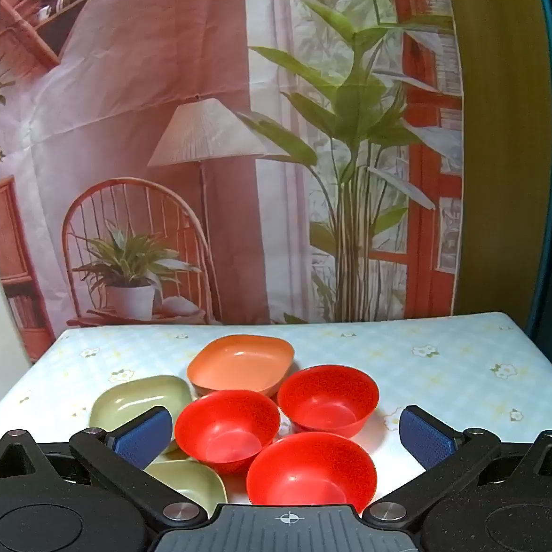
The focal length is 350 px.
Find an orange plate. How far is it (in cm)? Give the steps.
Position in the image: (256, 363)
Endpoints: (190, 362), (290, 366)
Size in the image = sqrt((290 - 190)^2 + (366 - 362)^2) = 100 px
Physical size: about 14.8 cm
Distance from the camera = focal length * physical size / size in the image = 350 * 14.8 / 100 = 51.8 cm
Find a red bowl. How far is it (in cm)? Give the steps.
Position in the image: (334, 399)
Endpoints: (279, 390), (375, 406)
Size in the image = sqrt((375 - 279)^2 + (406 - 390)^2) = 97 px
Physical size: about 11.4 cm
Distance from the camera = focal length * physical size / size in the image = 350 * 11.4 / 97 = 41.1 cm
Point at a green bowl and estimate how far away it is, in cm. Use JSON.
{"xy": [130, 399], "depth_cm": 46.9}
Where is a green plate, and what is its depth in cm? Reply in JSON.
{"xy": [193, 479], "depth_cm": 33.3}
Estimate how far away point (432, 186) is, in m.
0.57
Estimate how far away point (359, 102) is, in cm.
51.7
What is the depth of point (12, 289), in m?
0.82
